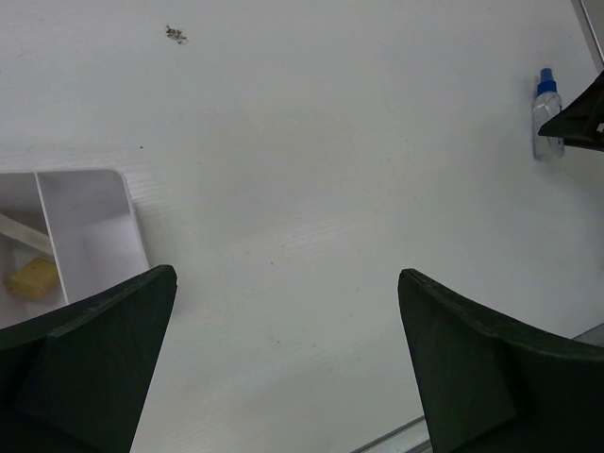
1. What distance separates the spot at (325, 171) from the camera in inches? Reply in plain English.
The spot at (325, 171) sits about 15.1 in away.
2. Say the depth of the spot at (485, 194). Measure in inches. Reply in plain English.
It's 17.6 in away.
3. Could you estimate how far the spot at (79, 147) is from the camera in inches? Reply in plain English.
12.4 in or so.
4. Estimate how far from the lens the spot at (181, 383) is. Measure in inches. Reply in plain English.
It's about 12.2 in away.
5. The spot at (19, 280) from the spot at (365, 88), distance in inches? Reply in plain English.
Looks like 14.8 in.
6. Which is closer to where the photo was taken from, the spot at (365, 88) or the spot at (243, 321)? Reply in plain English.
That would be the spot at (243, 321).
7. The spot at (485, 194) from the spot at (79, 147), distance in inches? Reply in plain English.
It's about 17.2 in.
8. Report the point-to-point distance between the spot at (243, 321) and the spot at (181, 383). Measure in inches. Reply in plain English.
About 2.8 in apart.
